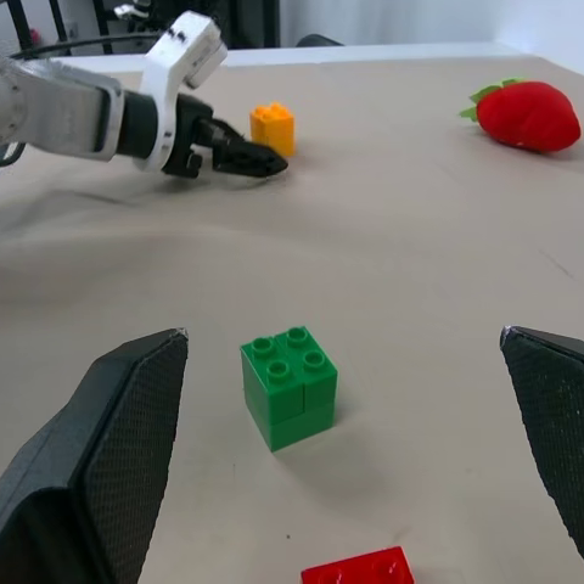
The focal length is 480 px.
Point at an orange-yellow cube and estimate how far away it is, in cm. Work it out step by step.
Position in the image: (271, 121)
Opposite edges: (251, 130), (294, 129)
Size in pixels = √((294 - 251)² + (130 - 129)²) = 43 px
Physical size ≈ 3.9 cm
Distance from the camera = focal length · physical size / size in pixels = 480 · 3.9 / 43 = 43.5 cm
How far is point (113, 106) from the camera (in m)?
0.34
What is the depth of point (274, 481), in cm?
19.7
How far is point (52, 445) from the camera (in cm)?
6.1
